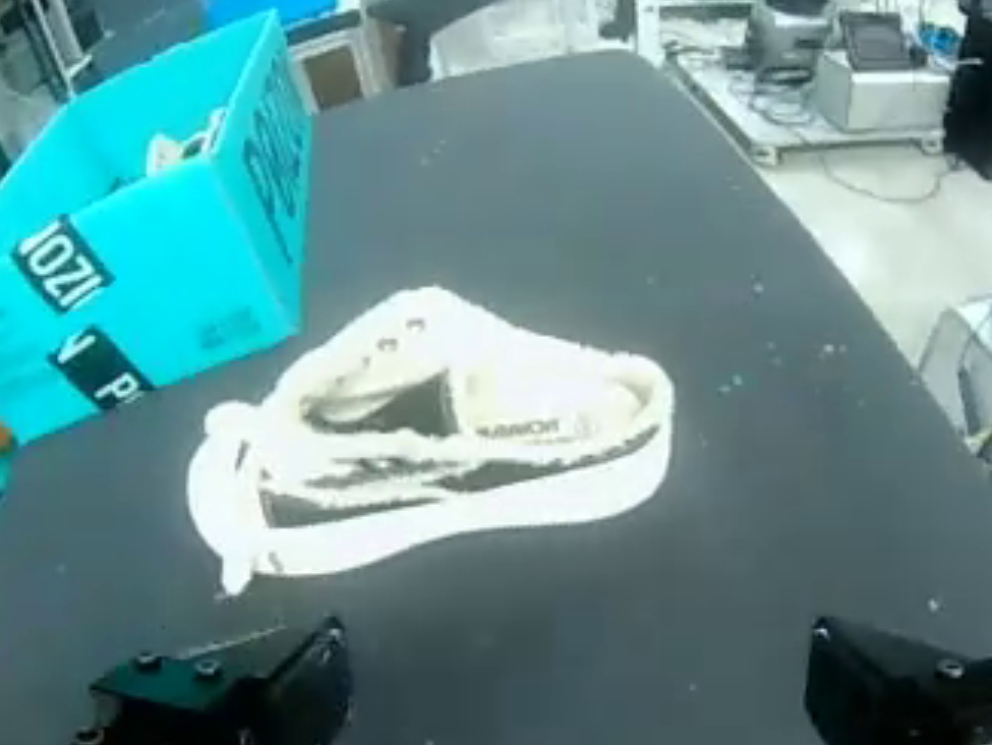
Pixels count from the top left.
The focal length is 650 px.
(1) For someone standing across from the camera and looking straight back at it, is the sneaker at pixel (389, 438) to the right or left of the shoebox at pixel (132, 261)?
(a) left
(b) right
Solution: (a) left
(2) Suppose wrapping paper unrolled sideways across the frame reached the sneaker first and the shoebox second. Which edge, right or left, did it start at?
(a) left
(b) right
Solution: (b) right
